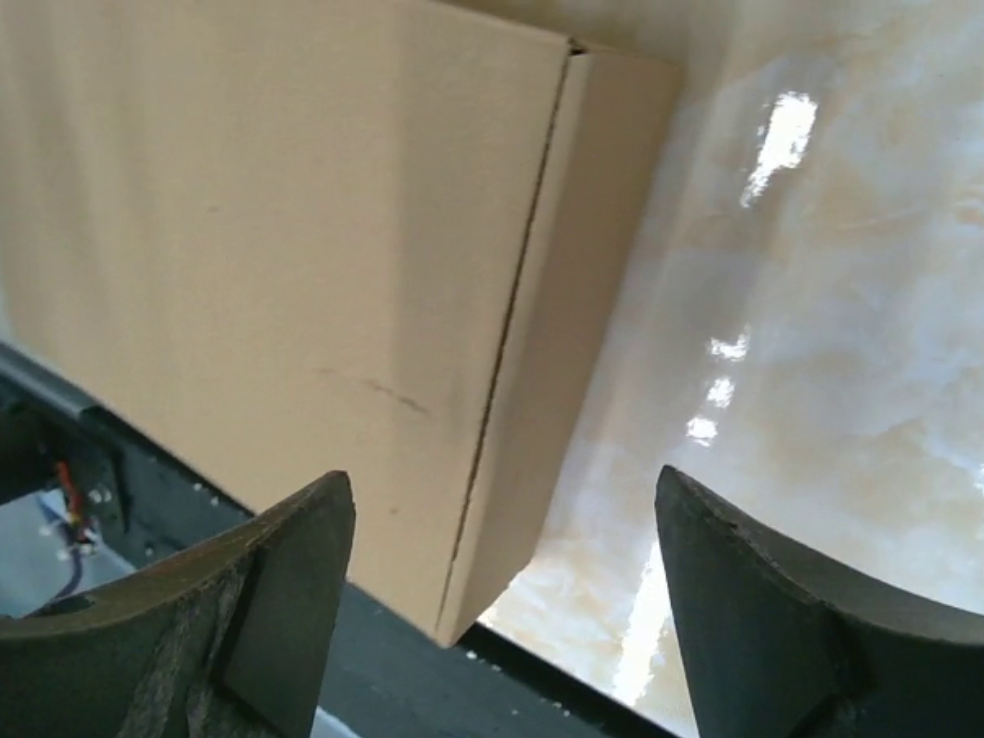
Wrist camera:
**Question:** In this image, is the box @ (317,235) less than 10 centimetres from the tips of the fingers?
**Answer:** Yes

